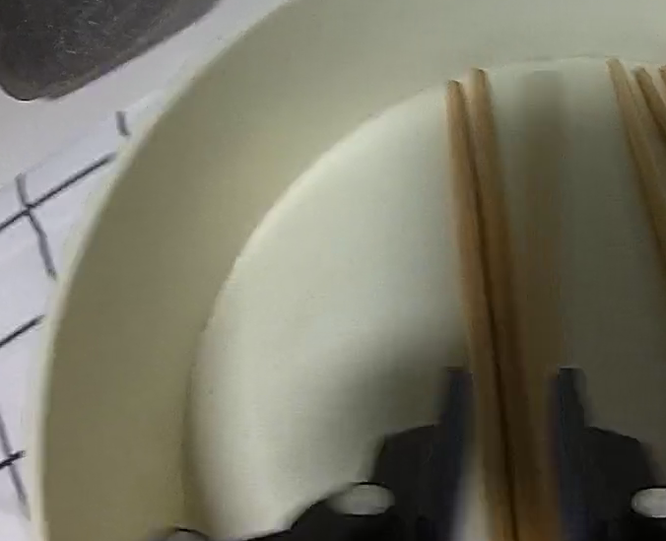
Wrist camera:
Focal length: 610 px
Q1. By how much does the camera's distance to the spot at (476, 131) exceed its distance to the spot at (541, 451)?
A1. ~37 millimetres

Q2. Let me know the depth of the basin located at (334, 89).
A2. ~169 millimetres

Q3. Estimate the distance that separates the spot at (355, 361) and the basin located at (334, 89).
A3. ~76 millimetres

